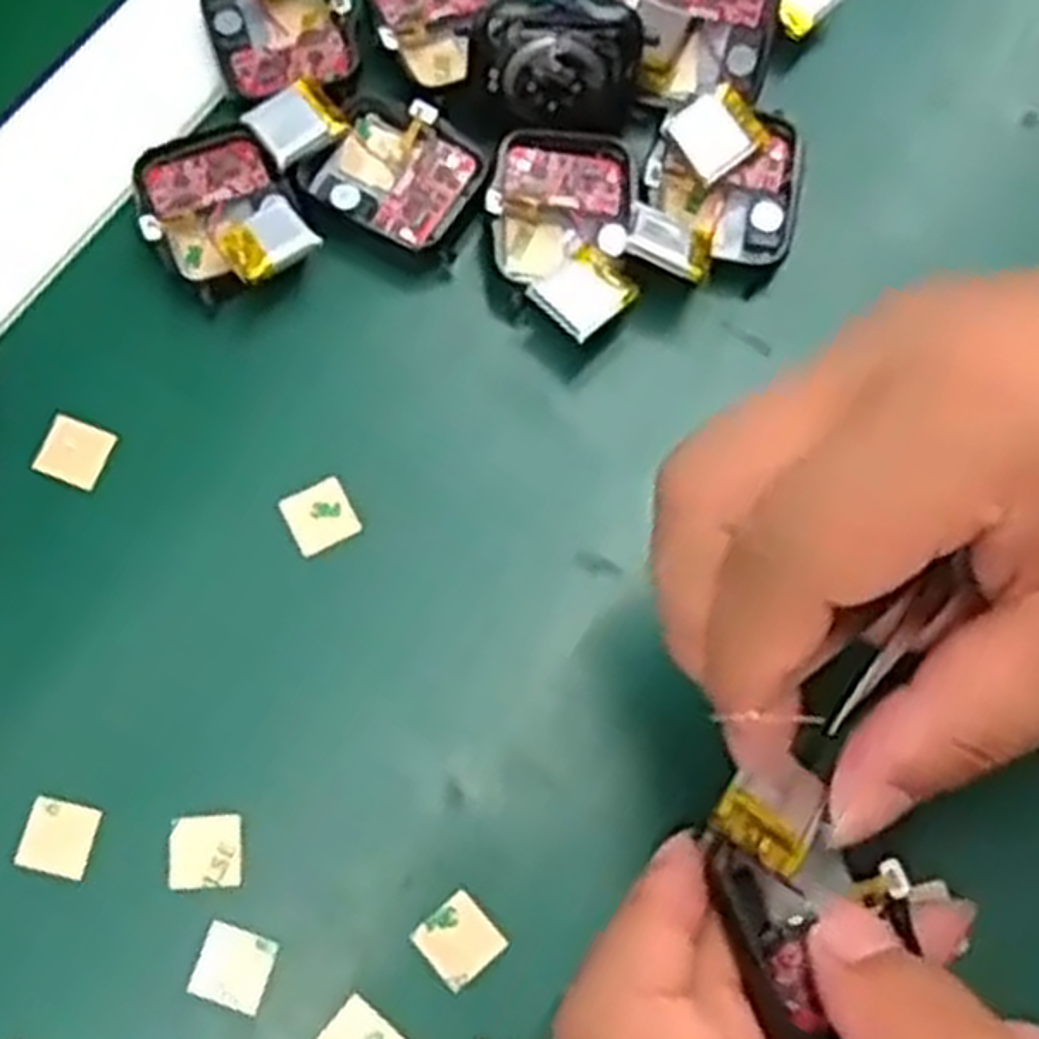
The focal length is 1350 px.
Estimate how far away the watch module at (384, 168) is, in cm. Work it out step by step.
Edges: (338, 141), (459, 225)
True size ≈ 3.8 cm
Size in the image = √((459 - 338)² + (225 - 141)²) = 147 px
Depth = focal length · true size / size in the image = 1350 · 3.8 / 147 = 34.9 cm
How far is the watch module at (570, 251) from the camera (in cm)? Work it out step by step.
Edges: (579, 134), (579, 346)
True size ≈ 5.3 cm
Size in the image = 346 - 134 = 212 px
Depth = focal length · true size / size in the image = 1350 · 5.3 / 212 = 33.8 cm
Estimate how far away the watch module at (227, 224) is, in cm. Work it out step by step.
Edges: (171, 141), (258, 285)
True size ≈ 4.2 cm
Size in the image = √((258 - 171)² + (285 - 141)²) = 168 px
Depth = focal length · true size / size in the image = 1350 · 4.2 / 168 = 33.8 cm
